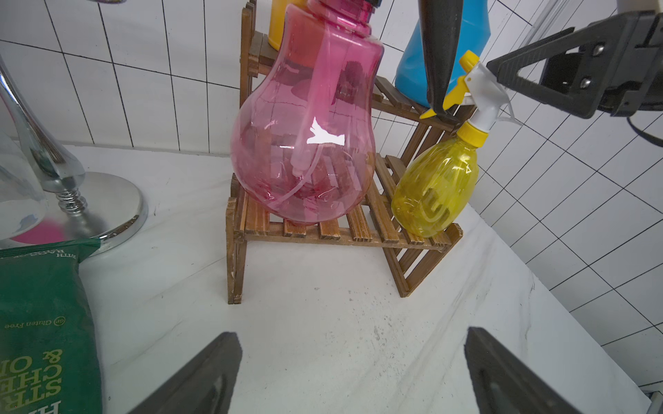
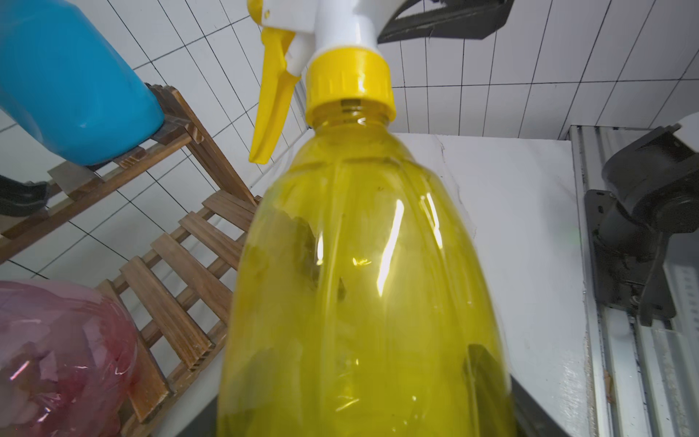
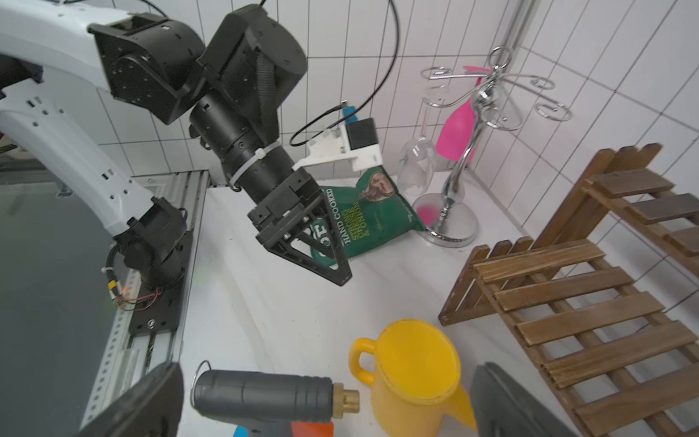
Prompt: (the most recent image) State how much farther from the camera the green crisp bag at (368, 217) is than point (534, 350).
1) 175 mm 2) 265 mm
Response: 2

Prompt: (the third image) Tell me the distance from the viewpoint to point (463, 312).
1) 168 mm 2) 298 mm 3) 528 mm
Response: 3

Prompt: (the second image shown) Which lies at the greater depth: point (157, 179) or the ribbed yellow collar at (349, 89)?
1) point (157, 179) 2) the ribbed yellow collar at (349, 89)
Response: 1

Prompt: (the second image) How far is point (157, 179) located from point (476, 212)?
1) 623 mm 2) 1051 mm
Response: 1

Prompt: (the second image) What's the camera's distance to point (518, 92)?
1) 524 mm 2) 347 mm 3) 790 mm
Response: 1

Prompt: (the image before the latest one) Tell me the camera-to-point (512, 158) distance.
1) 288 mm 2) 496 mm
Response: 2

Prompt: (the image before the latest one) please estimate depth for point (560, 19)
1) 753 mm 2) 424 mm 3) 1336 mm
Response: 2

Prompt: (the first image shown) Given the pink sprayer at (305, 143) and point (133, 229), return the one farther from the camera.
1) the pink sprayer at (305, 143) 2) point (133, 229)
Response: 2

